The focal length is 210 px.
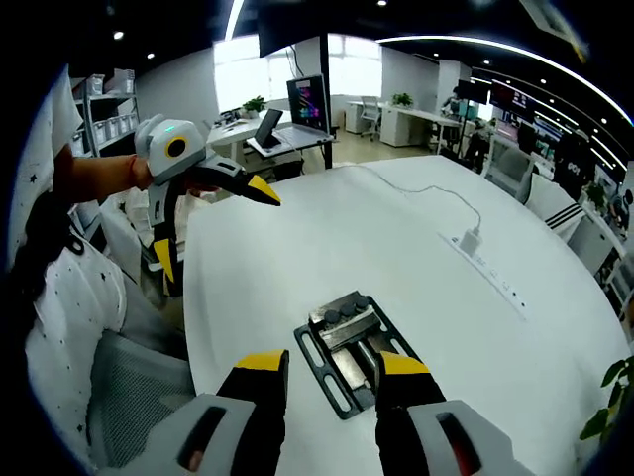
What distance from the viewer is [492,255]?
403mm

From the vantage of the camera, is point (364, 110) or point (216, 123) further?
point (364, 110)

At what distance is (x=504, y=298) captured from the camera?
31.3 centimetres

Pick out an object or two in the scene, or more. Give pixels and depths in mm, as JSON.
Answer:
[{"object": "vise", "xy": [347, 347], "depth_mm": 252}]

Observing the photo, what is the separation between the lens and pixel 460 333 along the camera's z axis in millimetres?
279

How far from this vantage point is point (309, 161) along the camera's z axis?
2.19m

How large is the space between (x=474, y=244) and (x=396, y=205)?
9.41 inches

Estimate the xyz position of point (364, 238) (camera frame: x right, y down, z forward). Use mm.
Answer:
(81, -30, 449)

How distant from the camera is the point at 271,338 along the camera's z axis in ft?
0.96

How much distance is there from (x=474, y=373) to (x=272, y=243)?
457 mm

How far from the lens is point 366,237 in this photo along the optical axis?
451mm

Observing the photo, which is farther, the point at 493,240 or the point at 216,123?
the point at 216,123

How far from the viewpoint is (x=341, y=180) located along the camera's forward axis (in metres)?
0.65

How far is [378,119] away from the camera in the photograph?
11.024 ft

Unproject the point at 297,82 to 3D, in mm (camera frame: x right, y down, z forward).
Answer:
(-119, -692, 647)

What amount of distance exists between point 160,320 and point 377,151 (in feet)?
11.53

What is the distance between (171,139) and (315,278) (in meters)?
0.31
